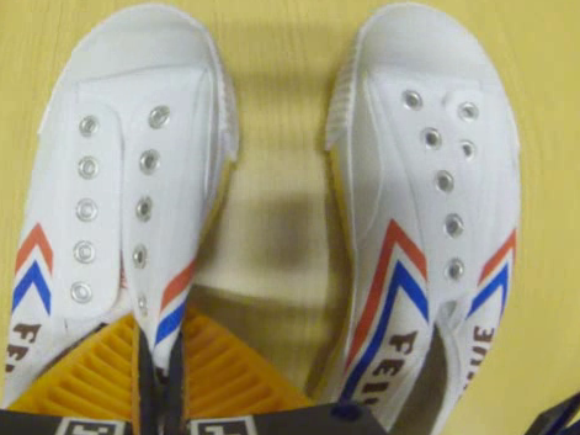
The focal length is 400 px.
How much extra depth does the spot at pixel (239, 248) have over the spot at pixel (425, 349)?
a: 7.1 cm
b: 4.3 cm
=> b: 4.3 cm
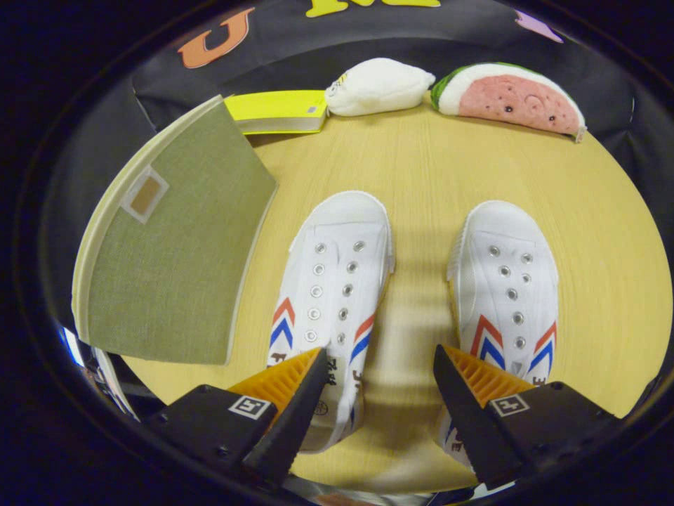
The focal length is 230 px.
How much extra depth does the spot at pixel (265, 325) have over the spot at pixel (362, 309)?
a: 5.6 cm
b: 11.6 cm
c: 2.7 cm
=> a: 5.6 cm
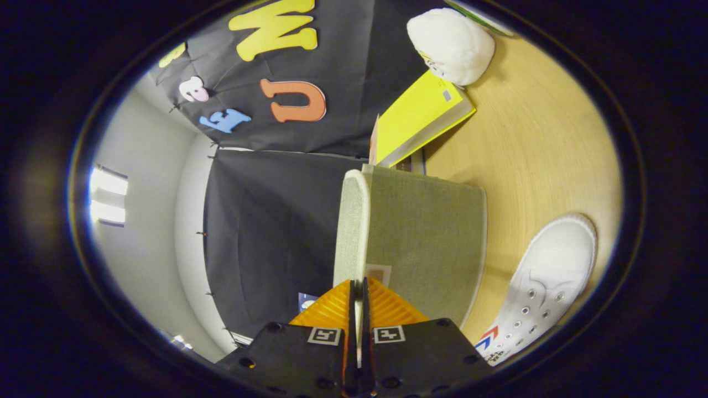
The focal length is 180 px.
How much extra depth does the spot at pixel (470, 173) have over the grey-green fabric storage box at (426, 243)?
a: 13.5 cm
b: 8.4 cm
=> b: 8.4 cm
